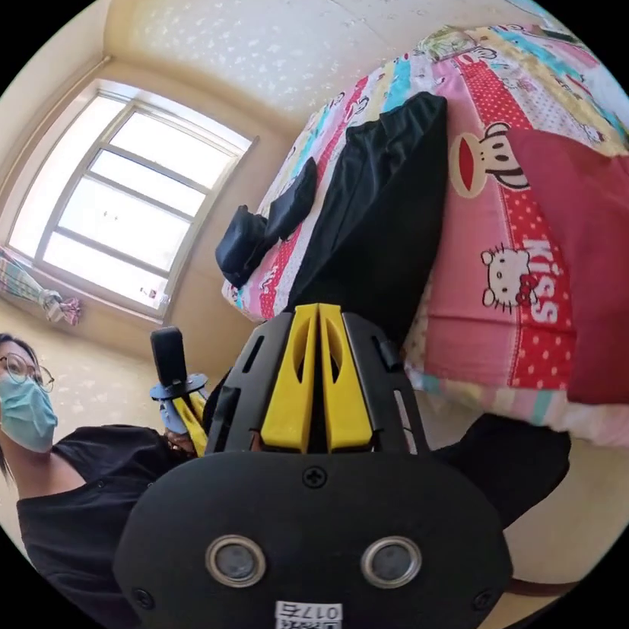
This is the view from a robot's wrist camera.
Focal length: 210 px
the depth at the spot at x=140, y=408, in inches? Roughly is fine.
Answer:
37 in
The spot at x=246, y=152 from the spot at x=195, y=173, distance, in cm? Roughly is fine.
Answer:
51 cm
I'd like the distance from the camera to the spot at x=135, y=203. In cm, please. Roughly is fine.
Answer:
133 cm
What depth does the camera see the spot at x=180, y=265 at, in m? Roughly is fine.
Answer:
1.52 m
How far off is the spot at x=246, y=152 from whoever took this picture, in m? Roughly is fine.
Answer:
1.54 m
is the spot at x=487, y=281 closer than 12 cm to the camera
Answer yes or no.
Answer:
no
